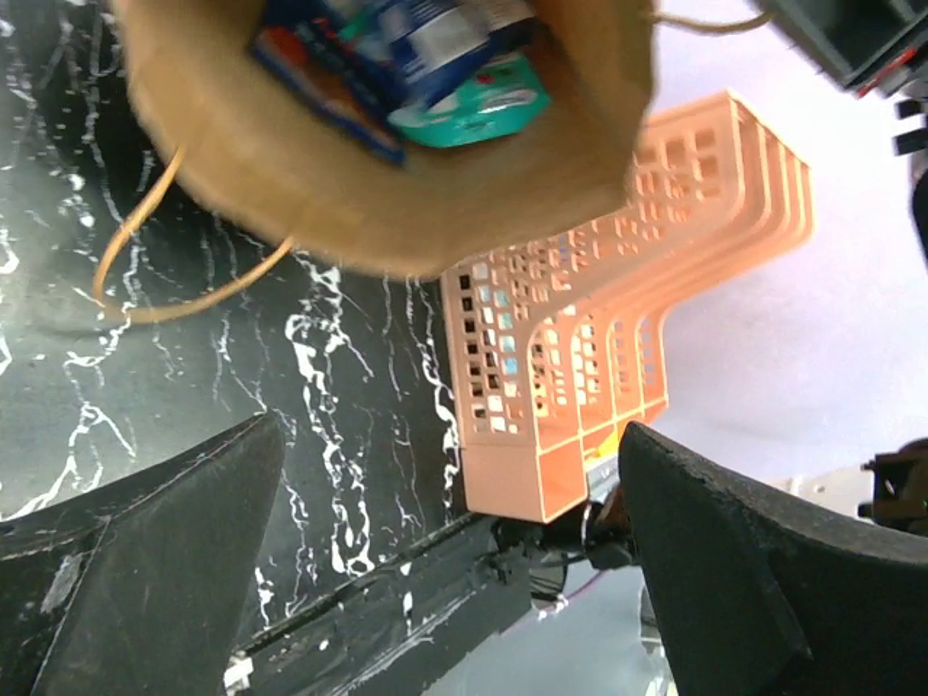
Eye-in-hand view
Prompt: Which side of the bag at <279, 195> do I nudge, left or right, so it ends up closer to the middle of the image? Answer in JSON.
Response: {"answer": "left"}

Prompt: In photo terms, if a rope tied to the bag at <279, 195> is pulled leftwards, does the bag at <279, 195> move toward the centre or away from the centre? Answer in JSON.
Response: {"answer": "away from the centre"}

